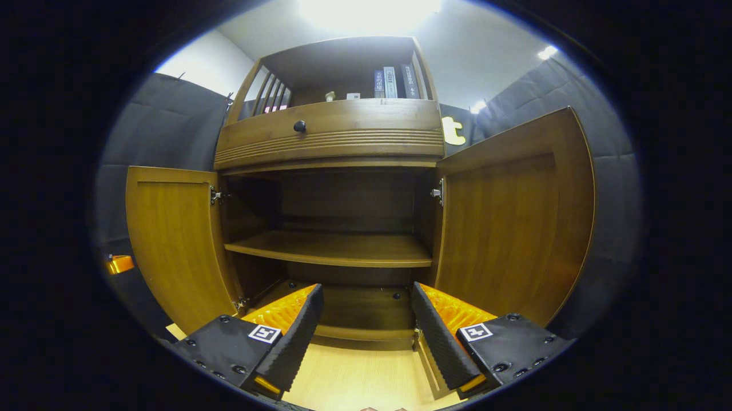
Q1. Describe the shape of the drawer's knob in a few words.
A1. Small and round

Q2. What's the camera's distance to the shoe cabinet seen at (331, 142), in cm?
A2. 33.4cm.

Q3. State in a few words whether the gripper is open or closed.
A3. The gripper is open

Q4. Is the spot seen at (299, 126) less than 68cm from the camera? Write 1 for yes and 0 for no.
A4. 1

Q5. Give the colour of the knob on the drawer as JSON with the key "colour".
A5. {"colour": "black"}

